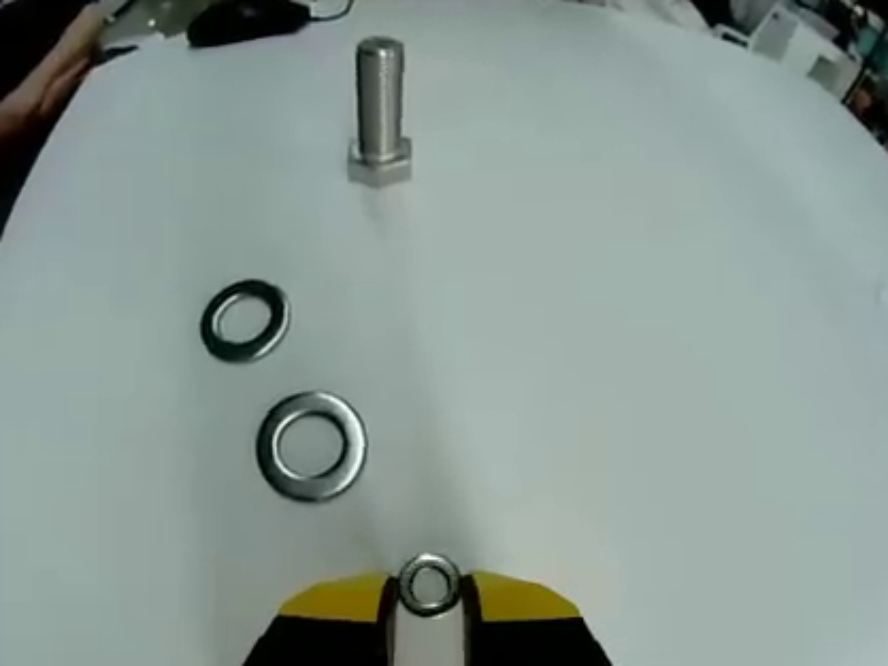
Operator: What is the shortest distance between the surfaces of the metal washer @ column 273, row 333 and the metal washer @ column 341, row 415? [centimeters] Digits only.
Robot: 2.0
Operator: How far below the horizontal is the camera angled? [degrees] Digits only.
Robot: 58
